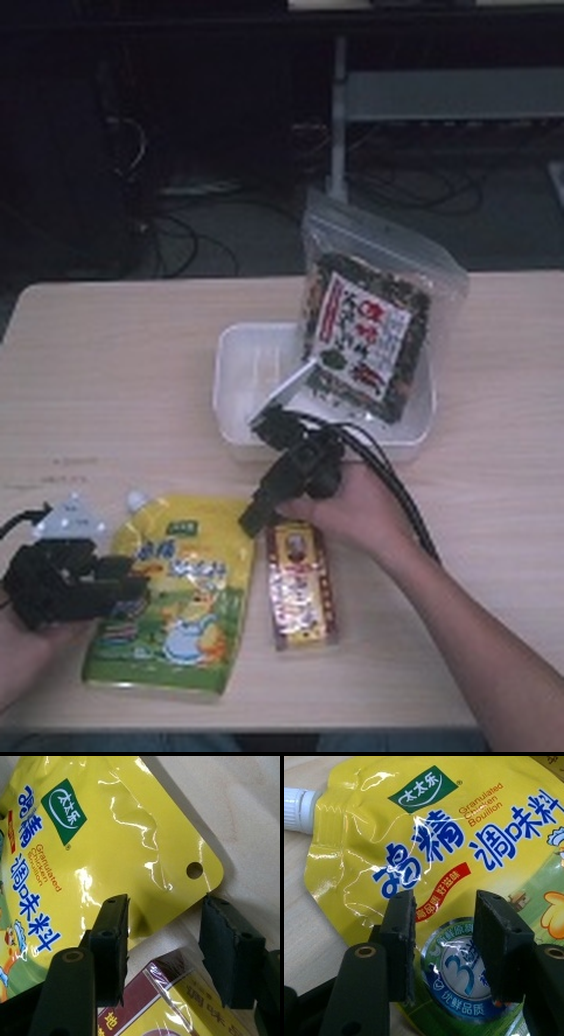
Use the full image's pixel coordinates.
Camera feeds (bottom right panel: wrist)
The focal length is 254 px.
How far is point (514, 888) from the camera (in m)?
0.115
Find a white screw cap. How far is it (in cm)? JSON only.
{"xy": [291, 809], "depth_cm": 12.3}
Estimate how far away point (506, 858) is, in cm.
11.9
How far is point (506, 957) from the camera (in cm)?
7.1
